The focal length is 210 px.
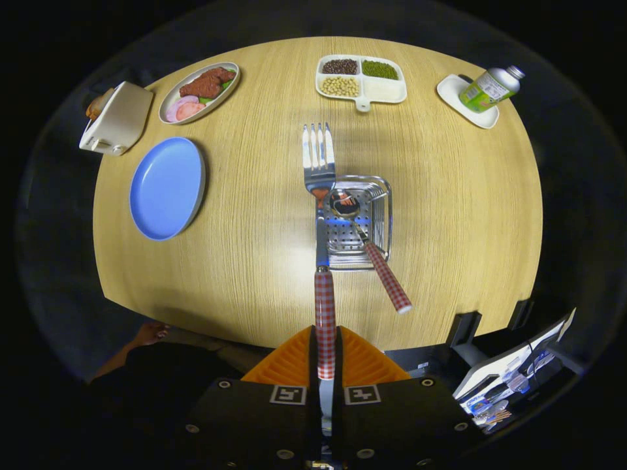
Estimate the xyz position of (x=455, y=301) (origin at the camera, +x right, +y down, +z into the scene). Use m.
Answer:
(0.231, 0.123, 0.278)

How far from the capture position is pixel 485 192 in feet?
0.855

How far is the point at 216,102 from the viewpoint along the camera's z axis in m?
0.287

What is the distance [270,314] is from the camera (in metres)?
0.323

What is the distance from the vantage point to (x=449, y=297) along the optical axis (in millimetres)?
280

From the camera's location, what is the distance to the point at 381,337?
0.985 ft

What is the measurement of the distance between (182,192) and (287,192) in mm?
191

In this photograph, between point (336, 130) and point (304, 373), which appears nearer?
point (304, 373)

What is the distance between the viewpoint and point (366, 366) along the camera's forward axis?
0.080m

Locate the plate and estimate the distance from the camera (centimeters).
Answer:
(167, 188), 32.0 centimeters

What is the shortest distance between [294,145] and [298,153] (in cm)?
1.7

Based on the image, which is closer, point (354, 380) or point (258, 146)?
point (354, 380)

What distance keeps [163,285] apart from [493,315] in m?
0.655

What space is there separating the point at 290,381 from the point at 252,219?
0.274m

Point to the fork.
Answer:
(321,216)

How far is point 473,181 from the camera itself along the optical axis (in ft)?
0.862

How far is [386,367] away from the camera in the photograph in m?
0.077

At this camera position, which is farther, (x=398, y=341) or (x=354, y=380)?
(x=398, y=341)

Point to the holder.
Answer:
(383, 196)

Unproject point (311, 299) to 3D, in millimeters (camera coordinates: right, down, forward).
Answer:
(-3, 112, 311)
